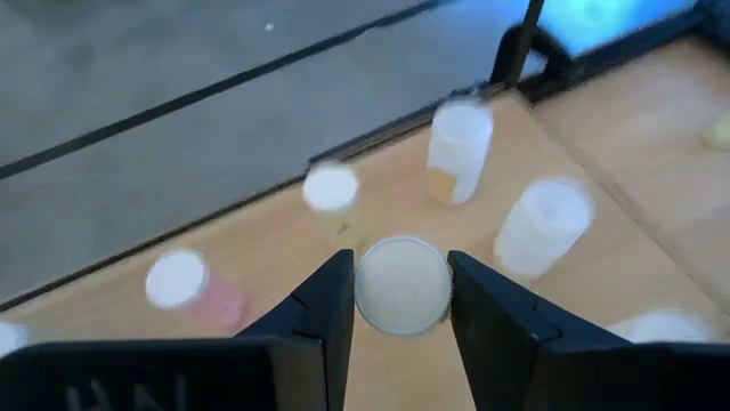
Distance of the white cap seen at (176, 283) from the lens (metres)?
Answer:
0.163 m.
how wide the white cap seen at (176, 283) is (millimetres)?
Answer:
27 mm.
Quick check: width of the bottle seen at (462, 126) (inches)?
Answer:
1.3 in.
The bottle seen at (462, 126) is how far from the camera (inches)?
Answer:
7.6 in.
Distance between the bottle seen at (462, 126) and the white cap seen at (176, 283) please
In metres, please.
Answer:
0.158 m.
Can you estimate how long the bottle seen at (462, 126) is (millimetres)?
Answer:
66 mm.
